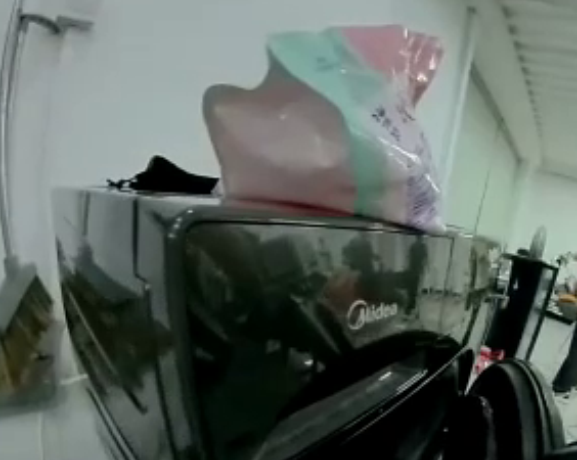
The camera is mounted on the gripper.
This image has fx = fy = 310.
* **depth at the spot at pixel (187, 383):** 10.6 cm.
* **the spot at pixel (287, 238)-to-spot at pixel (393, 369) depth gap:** 6.8 cm.
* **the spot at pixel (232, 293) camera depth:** 11.4 cm.
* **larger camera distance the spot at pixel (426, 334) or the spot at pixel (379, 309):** The spot at pixel (426, 334).
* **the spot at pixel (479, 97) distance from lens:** 255.3 cm.
